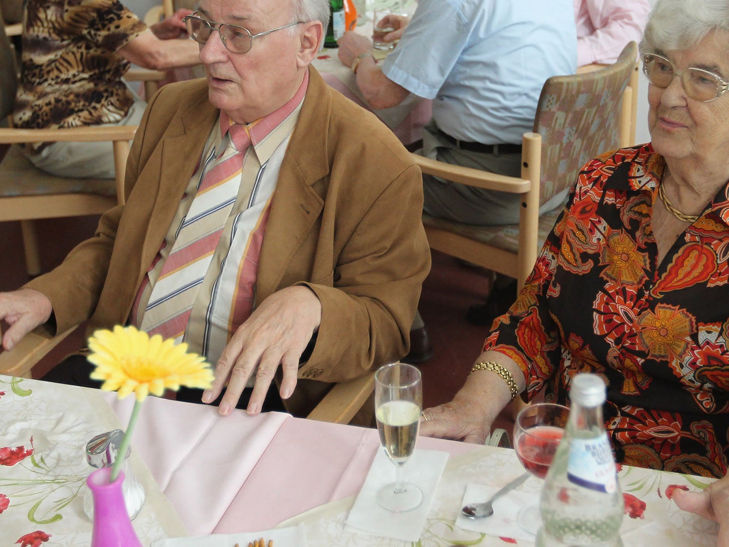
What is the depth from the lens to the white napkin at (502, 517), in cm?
97.8
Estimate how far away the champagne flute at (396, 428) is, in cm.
101.0
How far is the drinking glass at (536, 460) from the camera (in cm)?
97.2
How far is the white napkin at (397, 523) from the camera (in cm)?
100.0
